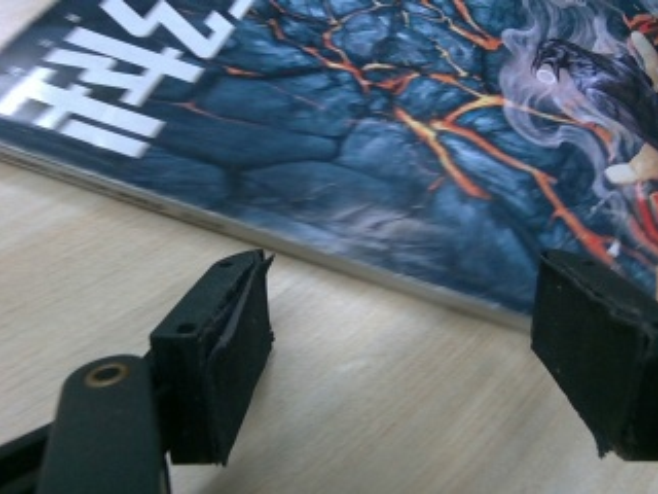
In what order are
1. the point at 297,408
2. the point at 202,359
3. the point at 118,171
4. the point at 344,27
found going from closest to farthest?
the point at 202,359, the point at 297,408, the point at 118,171, the point at 344,27

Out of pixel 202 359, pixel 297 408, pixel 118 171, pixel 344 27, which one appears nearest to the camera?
pixel 202 359

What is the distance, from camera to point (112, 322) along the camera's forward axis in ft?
0.358

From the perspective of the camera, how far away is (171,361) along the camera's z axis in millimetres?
63

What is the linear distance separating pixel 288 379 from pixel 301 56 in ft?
0.333

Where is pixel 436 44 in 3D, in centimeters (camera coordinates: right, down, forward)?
(3.8, -7.1, 15.3)

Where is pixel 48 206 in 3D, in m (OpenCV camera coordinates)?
(-0.072, -0.010, 0.122)

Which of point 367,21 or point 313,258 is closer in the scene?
point 313,258

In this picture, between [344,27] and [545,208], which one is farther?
[344,27]

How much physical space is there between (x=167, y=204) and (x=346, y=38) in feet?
0.272

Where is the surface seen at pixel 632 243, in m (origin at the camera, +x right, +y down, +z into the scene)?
(0.088, -0.001, 0.121)

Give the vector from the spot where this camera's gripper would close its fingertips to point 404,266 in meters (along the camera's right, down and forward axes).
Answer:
(0.000, -0.003, 0.002)

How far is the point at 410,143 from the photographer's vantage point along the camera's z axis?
0.133 m

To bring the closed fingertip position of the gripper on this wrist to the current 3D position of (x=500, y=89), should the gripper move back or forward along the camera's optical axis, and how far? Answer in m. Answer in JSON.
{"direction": "forward", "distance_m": 0.033}

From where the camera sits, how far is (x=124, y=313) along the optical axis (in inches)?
4.33

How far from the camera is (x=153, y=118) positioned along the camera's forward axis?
0.131m

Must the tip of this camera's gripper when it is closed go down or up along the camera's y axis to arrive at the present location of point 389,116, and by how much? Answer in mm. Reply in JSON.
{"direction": "up", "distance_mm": 48}

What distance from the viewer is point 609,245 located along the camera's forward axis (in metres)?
0.117

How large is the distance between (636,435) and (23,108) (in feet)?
0.530

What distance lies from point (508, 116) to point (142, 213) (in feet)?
0.373

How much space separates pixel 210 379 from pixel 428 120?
0.105 m

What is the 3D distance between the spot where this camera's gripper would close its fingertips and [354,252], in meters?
0.015

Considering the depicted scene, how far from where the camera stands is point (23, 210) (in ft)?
0.396

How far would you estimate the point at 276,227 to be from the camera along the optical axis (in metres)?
0.118

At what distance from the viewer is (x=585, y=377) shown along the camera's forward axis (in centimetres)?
7.2
